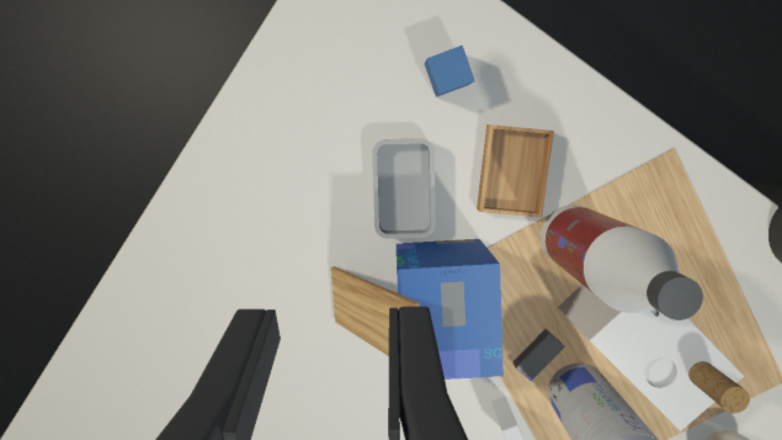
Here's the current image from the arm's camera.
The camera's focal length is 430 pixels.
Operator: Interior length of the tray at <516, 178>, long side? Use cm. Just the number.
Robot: 8
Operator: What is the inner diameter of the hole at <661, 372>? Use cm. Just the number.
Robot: 3
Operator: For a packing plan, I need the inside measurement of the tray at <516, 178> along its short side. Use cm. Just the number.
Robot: 6
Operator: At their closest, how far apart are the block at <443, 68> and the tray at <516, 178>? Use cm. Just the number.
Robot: 4
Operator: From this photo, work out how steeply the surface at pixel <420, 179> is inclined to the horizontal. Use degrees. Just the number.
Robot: 0
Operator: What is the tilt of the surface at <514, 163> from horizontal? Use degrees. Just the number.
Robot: 0
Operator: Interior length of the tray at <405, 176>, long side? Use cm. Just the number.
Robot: 9
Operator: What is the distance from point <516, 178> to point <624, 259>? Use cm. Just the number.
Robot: 15
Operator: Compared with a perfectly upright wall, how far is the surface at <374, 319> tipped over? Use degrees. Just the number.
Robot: 37
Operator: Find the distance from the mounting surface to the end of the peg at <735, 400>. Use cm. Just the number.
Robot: 4
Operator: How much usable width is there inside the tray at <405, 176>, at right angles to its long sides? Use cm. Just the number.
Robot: 5
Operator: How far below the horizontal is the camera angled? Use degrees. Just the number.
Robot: 78
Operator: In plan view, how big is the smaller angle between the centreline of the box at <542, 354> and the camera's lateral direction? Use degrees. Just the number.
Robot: 49
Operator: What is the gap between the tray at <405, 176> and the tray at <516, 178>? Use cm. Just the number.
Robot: 5
